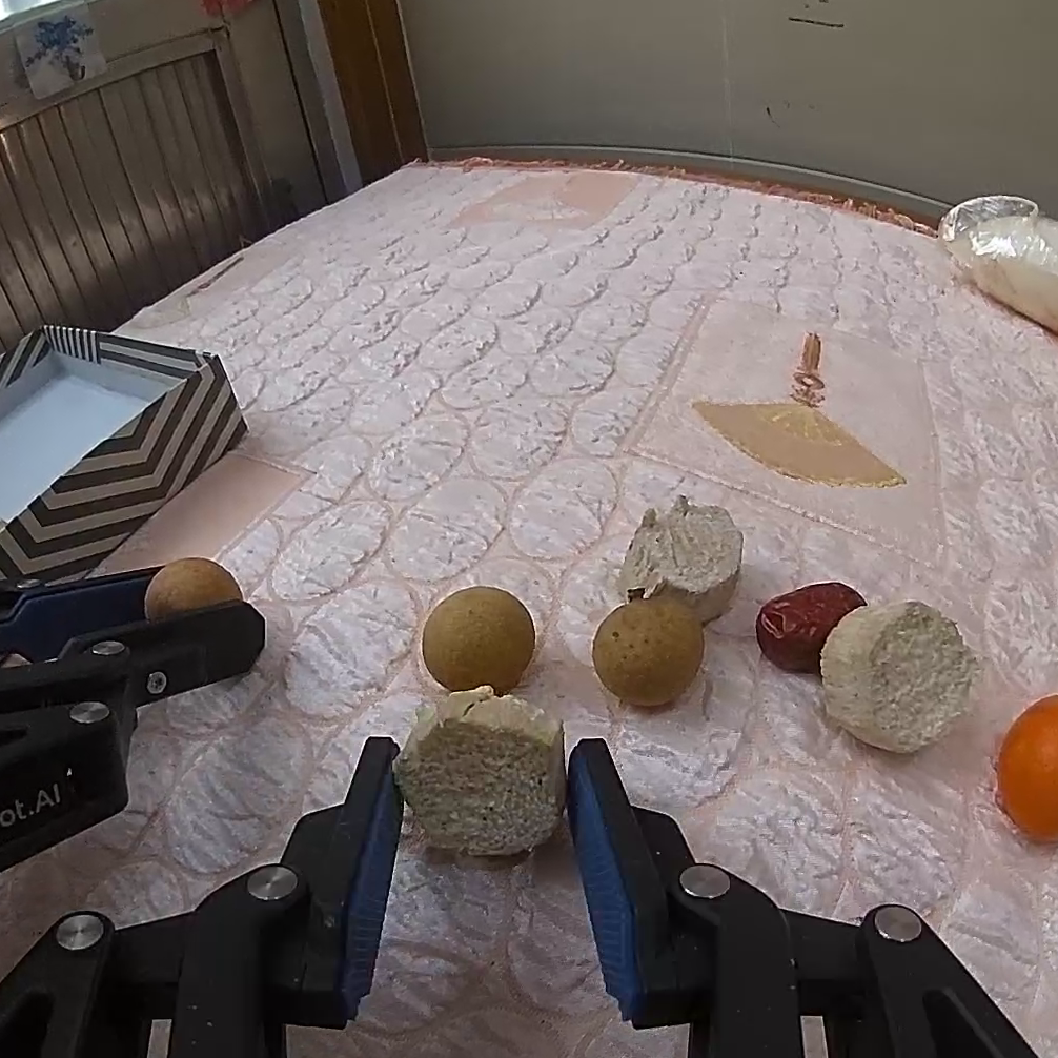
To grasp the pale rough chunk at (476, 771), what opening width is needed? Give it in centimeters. Approximately 3.0 cm.
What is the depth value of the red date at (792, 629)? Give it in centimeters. Approximately 13.2 cm.
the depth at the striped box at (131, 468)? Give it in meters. Approximately 0.197 m.
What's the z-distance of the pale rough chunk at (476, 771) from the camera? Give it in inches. Approximately 4.3 in.
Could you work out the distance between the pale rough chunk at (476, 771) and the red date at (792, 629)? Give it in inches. Approximately 3.0 in.
